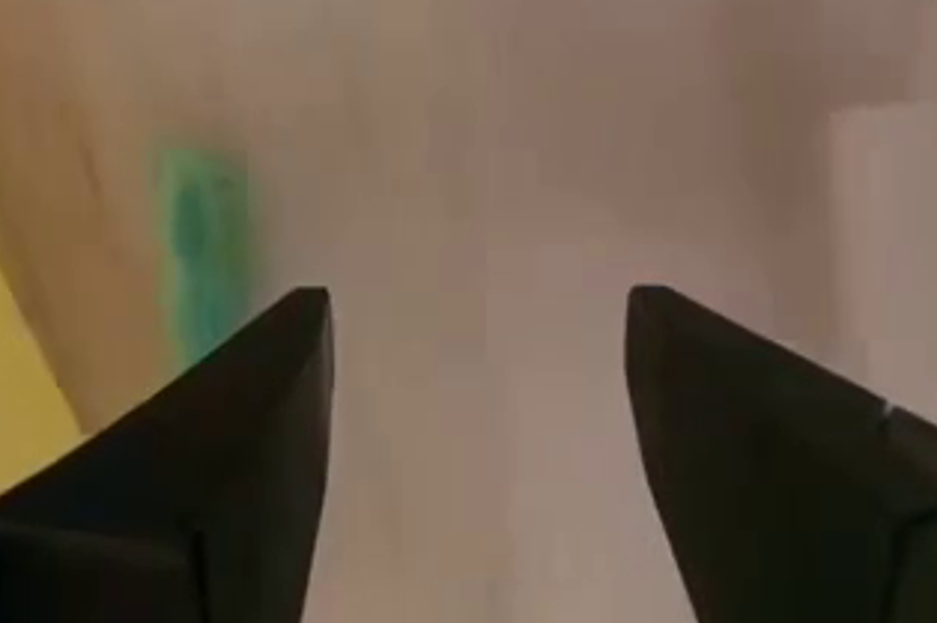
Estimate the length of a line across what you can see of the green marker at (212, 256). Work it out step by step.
Real size ≈ 1.5 cm
Endpoints: (169, 259), (252, 254)
Size in the image = √((252 − 169)² + (259 − 254)²) = 83 px
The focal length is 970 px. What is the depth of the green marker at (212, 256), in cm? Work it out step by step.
Distance = focal length × real size / size in the image = 970 × 1.5 / 83 = 17.5 cm
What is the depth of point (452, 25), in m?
0.154
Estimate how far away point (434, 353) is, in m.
0.167
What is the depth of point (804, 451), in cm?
6.8
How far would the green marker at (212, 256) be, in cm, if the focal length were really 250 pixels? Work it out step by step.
Distance = focal length × real size / size in the image = 250 × 1.5 / 83 = 4.5 cm
